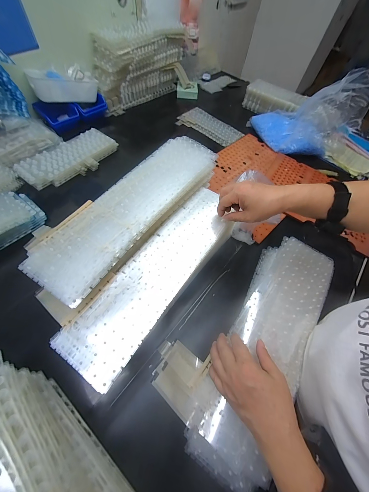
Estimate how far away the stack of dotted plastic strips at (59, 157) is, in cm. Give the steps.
Endpoints: (23, 180), (113, 140)
Actual size ≈ 33.2 cm
Size in the image = √((113 − 23)² + (180 − 140)²) = 98 px
Focal length ≈ 190 px
Distance from the camera = focal length × actual size / size in the image = 190 × 33.2 / 98 = 64.4 cm
